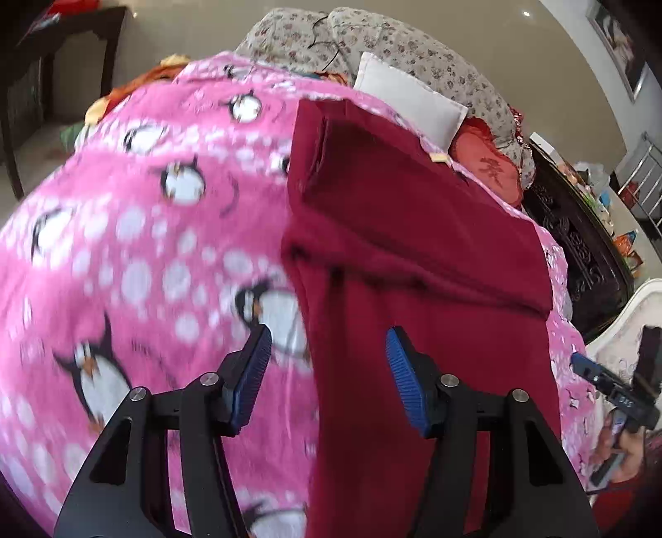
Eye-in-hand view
Give an estimate of the distance between the dark red garment at <413, 257> and pixel <239, 209>.
[A] 8 cm
[B] 14 cm
[C] 23 cm
[D] 40 cm
[B] 14 cm
Give an estimate of the distance between pixel <476, 349> and pixel <396, 110>.
[A] 71 cm
[B] 43 cm
[A] 71 cm
Give an estimate of the distance between pixel <457, 341> and pixel <532, 237>.
[A] 13 cm
[B] 78 cm
[C] 23 cm
[D] 42 cm
[C] 23 cm
